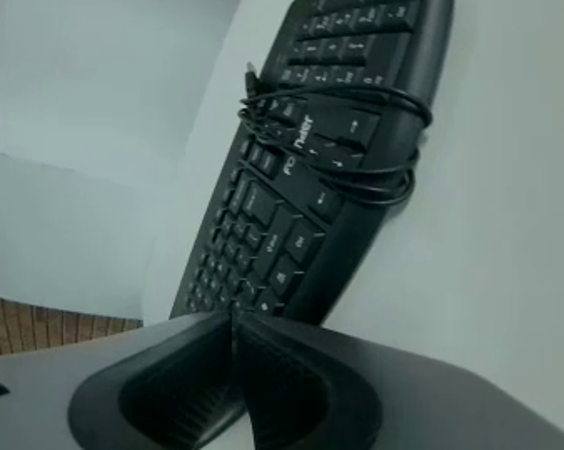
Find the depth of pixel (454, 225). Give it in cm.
10.6 cm.
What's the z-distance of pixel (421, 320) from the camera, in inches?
Somewhere near 4.4 in.
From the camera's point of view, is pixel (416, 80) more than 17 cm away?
No
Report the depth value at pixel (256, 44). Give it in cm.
Looks like 29.8 cm.
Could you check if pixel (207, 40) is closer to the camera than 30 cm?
No
